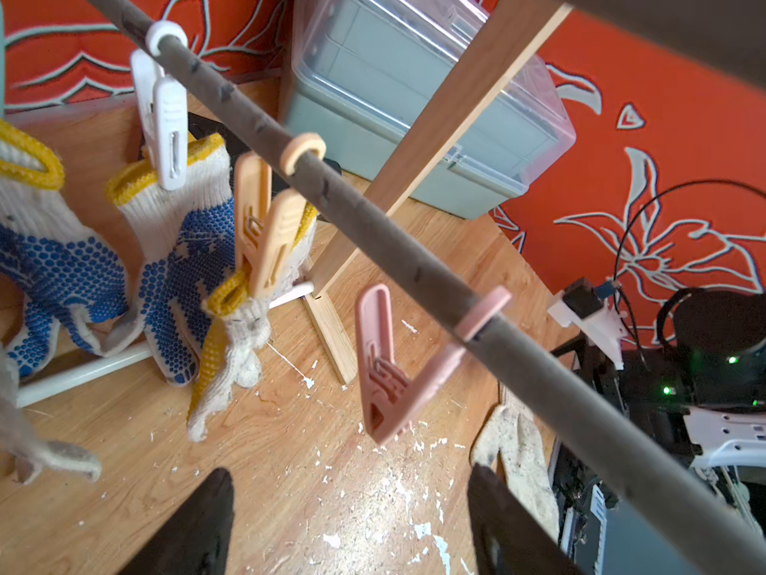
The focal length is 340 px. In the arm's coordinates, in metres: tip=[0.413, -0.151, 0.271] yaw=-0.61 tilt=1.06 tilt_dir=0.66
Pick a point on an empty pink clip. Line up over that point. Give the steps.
Empty pink clip: at (387, 364)
Spot straight below the gripper: (210, 492)
Gap right in the picture ≈ 0.011 m
Gap up in the picture ≈ 0.032 m
Picture right, in the arm's axes = (cos(yaw), sin(yaw)) = (cos(-0.61), sin(-0.61)) = (0.820, -0.573)
Picture up, in the arm's axes = (-sin(yaw), cos(yaw)) = (0.573, 0.820)
Move = gap right × picture right + gap up × picture up = 0.011 × (0.820, -0.573) + 0.032 × (0.573, 0.820) = (0.027, 0.020) m
Target = tip + move = (0.413, -0.151) + (0.027, 0.020) = (0.440, -0.131) m
Length of the move = √(0.027² + 0.020²) = 0.034 m
Lined up before moving (within 0.02 m)? 0.034 ≥ 0.02, so no
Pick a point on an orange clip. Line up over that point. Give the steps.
Orange clip: at (268, 245)
Spot straight below the gripper: (210, 492)
Gap right in the picture ≈ -0.030 m (measured in the arm's xy plane; from this camera angle, the point appears right of the landing spot)
Gap up in the picture ≈ 0.072 m
Picture right, in the arm's axes = (cos(yaw), sin(yaw)) = (cos(-0.61), sin(-0.61)) = (0.820, -0.573)
Picture up, in the arm's axes = (-sin(yaw), cos(yaw)) = (0.573, 0.820)
Move = gap right × picture right + gap up × picture up = -0.030 × (0.820, -0.573) + 0.072 × (0.573, 0.820) = (0.017, 0.076) m
Target = tip + move = (0.413, -0.151) + (0.017, 0.076) = (0.430, -0.075) m
Length of the move = √(0.017² + 0.076²) = 0.078 m
Lined up before moving (within 0.02 m)? 0.078 ≥ 0.02, so no
